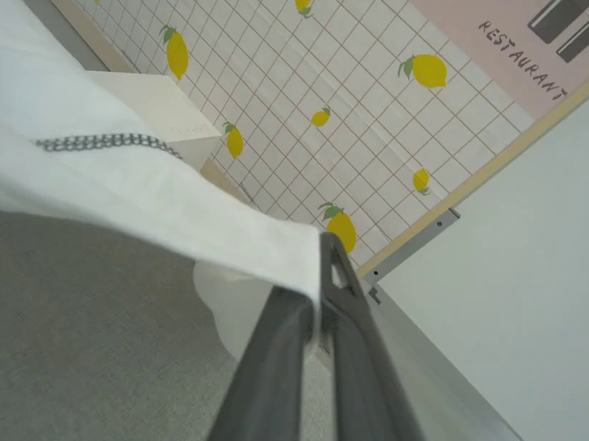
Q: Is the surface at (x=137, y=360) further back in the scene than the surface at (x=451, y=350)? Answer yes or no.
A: No
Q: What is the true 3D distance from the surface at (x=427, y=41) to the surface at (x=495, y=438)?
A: 1.028m
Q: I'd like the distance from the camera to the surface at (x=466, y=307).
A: 0.870m
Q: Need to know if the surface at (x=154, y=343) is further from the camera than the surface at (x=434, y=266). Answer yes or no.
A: No
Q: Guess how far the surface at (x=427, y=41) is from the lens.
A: 0.592m
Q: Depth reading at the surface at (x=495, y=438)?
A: 0.956m
